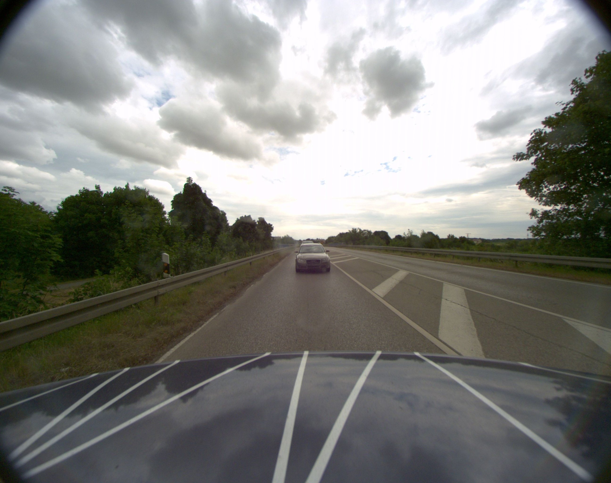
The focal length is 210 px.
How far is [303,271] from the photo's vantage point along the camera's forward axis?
10.2 m

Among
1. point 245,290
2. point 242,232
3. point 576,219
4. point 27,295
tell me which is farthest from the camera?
point 242,232

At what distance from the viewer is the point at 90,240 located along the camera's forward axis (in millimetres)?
19074

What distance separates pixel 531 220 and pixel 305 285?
12.8 m

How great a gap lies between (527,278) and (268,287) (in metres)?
9.70

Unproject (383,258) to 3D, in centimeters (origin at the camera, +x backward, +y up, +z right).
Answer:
(-1781, -124, 639)

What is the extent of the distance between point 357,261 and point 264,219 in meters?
36.7

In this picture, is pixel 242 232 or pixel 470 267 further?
pixel 242 232

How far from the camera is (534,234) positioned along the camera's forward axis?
1127 centimetres

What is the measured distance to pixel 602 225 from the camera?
8.27 metres

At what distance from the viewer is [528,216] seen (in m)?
11.5

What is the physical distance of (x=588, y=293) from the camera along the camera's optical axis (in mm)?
5955

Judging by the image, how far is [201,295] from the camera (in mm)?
6248

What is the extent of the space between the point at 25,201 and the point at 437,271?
48.4 m

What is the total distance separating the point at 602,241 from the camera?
820 cm

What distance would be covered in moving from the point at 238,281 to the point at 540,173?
1422cm

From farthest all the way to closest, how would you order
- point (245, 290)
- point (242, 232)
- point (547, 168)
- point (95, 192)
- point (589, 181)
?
point (242, 232), point (95, 192), point (547, 168), point (589, 181), point (245, 290)

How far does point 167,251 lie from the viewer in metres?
8.13

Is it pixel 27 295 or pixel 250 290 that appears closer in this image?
pixel 27 295

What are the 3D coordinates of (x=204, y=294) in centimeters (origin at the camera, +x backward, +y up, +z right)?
(-622, -147, -295)

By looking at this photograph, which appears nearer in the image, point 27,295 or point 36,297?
point 27,295

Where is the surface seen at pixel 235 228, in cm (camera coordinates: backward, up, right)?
(-4060, 286, -1341)

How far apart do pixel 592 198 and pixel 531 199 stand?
2.29m
